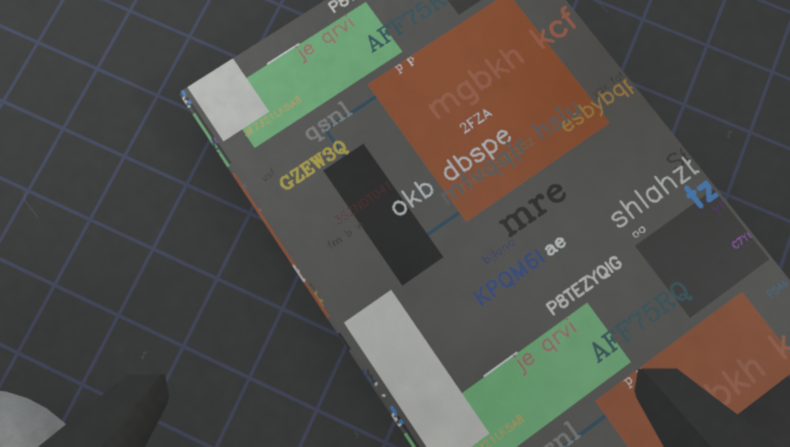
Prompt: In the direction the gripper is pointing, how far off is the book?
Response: 6.7cm

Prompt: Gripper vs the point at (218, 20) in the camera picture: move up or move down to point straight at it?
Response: Up

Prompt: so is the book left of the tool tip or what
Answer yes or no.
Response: No

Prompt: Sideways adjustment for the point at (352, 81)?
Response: Left by 1.5cm

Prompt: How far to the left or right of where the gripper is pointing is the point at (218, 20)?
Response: Left by 6.7cm

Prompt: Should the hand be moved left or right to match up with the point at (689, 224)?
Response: Right

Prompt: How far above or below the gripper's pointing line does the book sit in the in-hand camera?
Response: Up by 1.0cm

